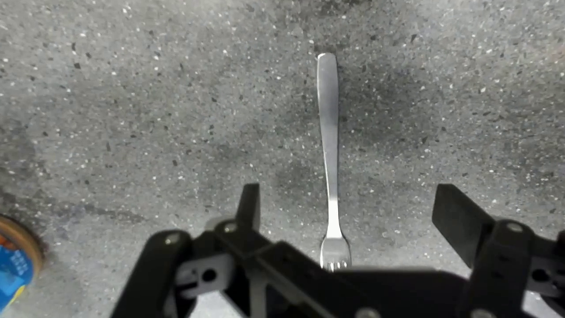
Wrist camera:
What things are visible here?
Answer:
A metal fork, a speckled grey surface, a black gripper, and part of a round item with a brown rim and some blue on it.
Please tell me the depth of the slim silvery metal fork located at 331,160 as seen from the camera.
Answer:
About 223 millimeters.
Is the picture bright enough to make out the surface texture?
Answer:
Yes, the lighting is good enough to see the speckles in the surface clearly.
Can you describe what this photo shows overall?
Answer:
A metal fork lies on a speckled grey surface, with its handle pointing toward the top of the photo. The black jaws of a gripper reach in from the bottom, and part of a round brown-rimmed item with blue on it shows at the left edge.
